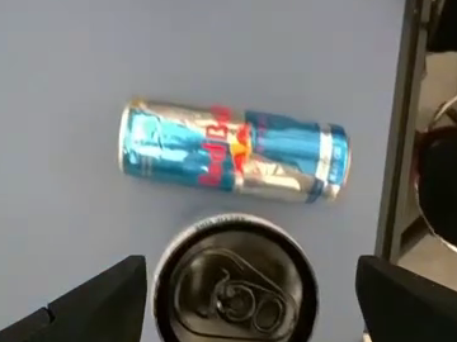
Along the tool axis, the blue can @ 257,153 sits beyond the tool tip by 14 centimetres.
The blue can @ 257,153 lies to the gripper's right.
